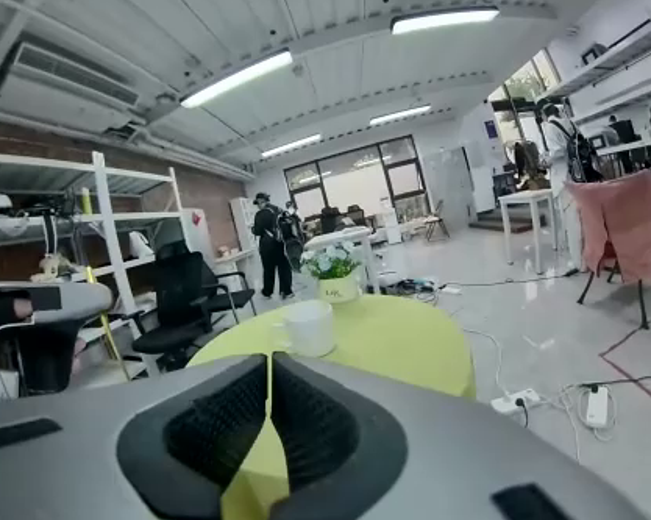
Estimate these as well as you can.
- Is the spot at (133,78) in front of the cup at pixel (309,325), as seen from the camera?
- No
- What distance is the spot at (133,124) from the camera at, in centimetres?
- 196.1 cm
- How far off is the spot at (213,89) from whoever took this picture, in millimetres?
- 1896 mm
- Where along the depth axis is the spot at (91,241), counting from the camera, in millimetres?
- 1675 mm
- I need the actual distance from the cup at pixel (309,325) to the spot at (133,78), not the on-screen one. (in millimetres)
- 3088 mm
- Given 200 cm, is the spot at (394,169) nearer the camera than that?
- No
